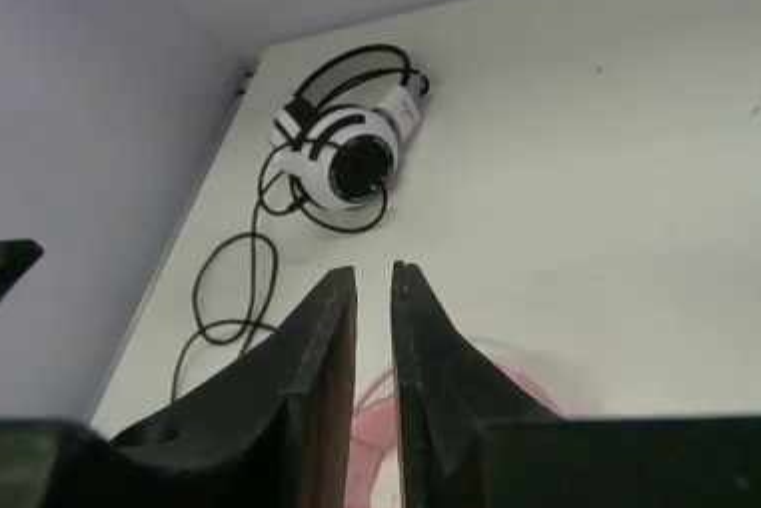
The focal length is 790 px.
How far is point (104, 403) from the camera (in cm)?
83.8
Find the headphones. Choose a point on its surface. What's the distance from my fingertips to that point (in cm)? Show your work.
Where the fingertips would meet: at (373, 282), depth ≈ 14.9 cm
Headphones: at (338, 153), depth ≈ 68.8 cm
Ahead = object depth - fingertip depth = 68.8 - 14.9 = 53.9 cm
Right of the fingertips ≈ -4.9 cm
Down from the fingertips ≈ -4.2 cm
Straight-line distance = √(ahead² + right² + down²) = √(53.9² + (-4.9)² + (-4.2)²) = 54.3 cm
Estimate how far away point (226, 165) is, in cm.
95.1
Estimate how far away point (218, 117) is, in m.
1.07
